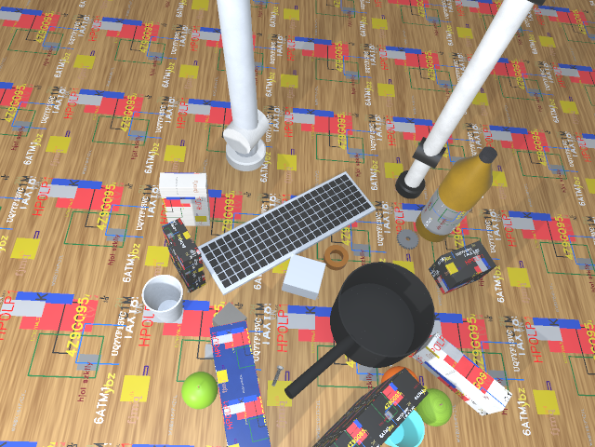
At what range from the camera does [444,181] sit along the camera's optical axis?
1031 mm

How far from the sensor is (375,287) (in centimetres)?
110.1

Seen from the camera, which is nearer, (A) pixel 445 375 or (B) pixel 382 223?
(A) pixel 445 375

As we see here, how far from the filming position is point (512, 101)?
1445 mm

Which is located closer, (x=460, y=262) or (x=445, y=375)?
(x=445, y=375)

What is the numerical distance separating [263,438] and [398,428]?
0.397 m

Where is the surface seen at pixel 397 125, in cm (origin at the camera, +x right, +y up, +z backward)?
(28.3, 27.8, -134.7)

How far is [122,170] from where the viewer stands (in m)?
1.176

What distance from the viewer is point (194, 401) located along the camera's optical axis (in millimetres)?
894

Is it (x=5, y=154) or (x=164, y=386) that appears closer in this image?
(x=164, y=386)

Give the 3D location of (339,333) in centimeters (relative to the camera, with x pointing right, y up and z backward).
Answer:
(8.7, -22.7, -98.0)

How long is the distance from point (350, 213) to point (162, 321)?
504mm

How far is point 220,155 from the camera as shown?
1.230 metres

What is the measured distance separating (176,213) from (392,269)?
19.53 inches

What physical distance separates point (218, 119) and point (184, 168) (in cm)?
18.0

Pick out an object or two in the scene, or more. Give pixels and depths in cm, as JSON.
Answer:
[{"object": "gear", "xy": [407, 243], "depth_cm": 116.1}, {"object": "box", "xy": [461, 266], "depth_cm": 106.5}, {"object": "cup", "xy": [164, 297], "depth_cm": 101.8}]

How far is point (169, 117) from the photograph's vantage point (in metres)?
1.270

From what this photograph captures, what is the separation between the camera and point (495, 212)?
1.243m
